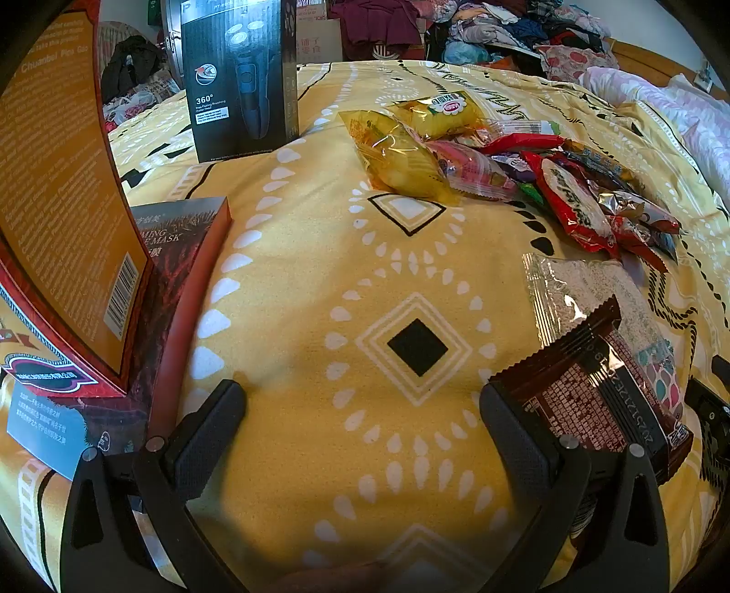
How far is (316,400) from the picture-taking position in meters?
0.09

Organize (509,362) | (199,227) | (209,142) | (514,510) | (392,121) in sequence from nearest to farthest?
(514,510)
(509,362)
(199,227)
(392,121)
(209,142)

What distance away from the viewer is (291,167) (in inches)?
7.40

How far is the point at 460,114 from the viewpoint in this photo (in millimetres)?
212

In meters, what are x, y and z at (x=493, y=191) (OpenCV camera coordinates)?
(0.090, -0.078, 0.169)

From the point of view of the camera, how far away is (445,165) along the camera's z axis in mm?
172

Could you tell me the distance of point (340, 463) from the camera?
0.08m

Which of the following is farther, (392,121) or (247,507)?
(392,121)

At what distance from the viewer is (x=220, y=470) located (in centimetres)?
7.6

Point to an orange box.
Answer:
[59, 219]

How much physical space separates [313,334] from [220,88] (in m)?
0.23

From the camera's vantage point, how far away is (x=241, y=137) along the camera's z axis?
20.3 cm

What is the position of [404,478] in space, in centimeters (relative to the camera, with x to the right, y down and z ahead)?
(1.3, 5.6, 7.7)

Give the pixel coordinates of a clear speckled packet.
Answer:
(575,292)

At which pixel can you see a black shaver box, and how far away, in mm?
[241, 77], 162 mm

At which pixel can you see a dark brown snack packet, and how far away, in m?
(598, 392), 0.074 m

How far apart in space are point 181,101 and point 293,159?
663 millimetres

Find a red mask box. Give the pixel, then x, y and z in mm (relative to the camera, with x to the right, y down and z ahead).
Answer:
[182,255], at (-93, -25, 121)

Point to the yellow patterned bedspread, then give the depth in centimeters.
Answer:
(319, 255), 13.6 centimeters

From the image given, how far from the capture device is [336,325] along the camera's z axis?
0.11m

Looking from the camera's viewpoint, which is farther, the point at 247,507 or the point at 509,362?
the point at 509,362

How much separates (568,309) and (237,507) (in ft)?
0.54

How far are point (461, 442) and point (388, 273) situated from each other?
0.08m
